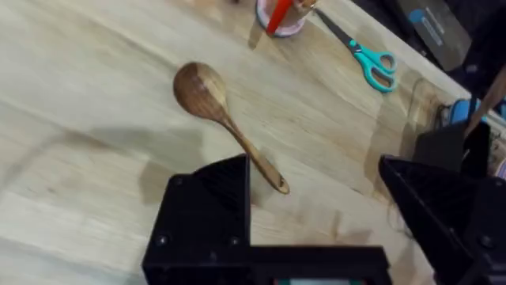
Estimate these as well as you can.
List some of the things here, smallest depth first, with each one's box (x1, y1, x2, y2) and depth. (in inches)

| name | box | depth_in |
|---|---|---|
| wooden spoon | [173, 63, 289, 194] | 15.6 |
| wooden spoon | [465, 65, 506, 138] | 15.7 |
| black pen holder | [413, 121, 490, 179] | 17.8 |
| teal scissors | [315, 9, 397, 93] | 21.0 |

